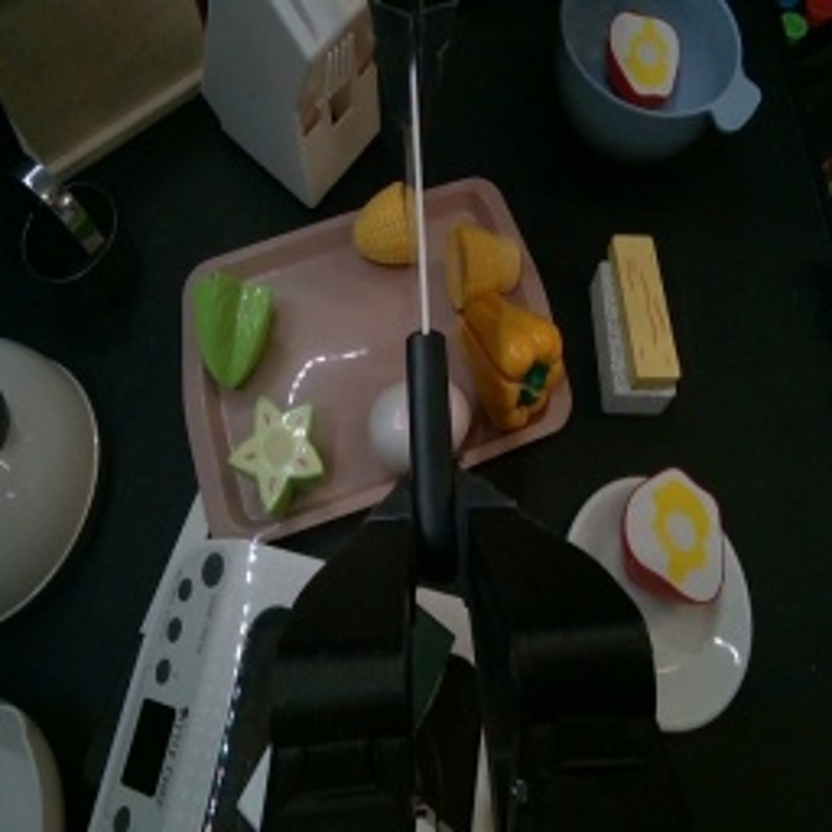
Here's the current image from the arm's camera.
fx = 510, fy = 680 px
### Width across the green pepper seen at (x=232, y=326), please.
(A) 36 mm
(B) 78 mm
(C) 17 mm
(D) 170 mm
A

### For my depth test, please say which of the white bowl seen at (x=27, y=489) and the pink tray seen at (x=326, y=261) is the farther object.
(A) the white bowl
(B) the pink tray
B

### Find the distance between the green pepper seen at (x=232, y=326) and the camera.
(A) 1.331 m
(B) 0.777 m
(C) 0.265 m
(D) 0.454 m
C

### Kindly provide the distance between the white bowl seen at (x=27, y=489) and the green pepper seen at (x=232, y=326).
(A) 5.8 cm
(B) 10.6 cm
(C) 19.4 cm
B

